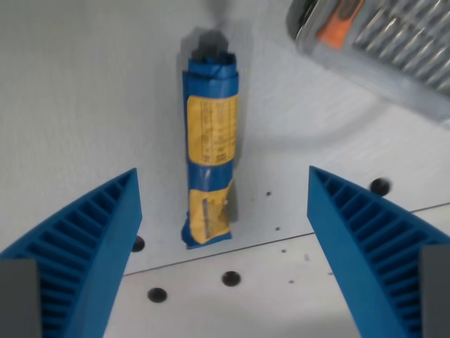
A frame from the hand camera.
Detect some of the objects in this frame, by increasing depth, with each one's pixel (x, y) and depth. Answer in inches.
blue rolled bag: [210, 84]; 10.7 in
gray plastic case: [354, 63]; 11.2 in

